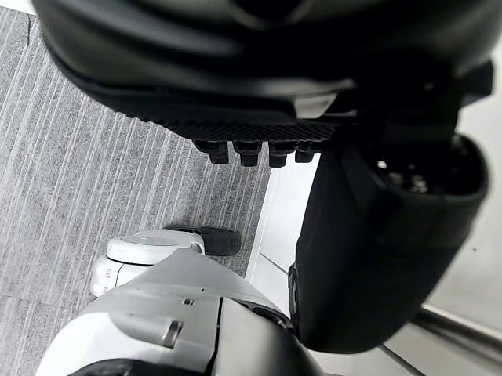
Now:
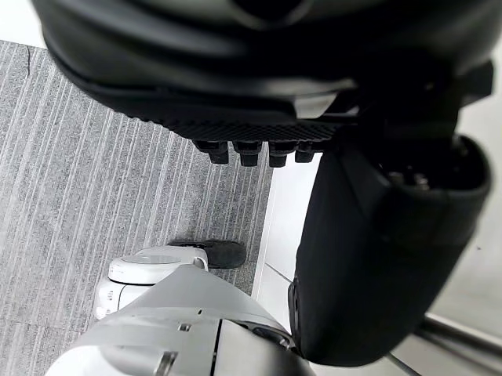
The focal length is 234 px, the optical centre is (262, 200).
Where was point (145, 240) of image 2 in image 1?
[141, 222]
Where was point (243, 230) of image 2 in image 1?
[239, 220]
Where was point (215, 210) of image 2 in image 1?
[212, 197]
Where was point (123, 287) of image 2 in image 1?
[121, 265]
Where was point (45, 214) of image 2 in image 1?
[40, 190]
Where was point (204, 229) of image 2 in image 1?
[200, 215]
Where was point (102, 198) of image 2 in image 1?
[99, 178]
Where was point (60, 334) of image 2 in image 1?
[52, 311]
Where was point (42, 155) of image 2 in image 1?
[39, 129]
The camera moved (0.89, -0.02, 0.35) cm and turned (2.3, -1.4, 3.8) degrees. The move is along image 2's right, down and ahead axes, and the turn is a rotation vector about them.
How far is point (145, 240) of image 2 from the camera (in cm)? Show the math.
Match in image 1: (141, 222)
Lens distortion: small
Corrected for the turn = (141, 222) rotated by (-2.3, 1.4, -3.8) degrees = (150, 239)
Disparity in x = 150 - 145 = 5 px, too small to triangulate
Depth by eye ≈ 55.8 cm
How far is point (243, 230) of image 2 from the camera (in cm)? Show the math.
Match in image 1: (239, 220)
Lens distortion: small
Corrected for the turn = (239, 220) rotated by (-2.3, 1.4, -3.8) degrees = (246, 231)
Disparity in x = 246 - 243 = 3 px, too small to triangulate
Depth by eye ≈ 59.6 cm
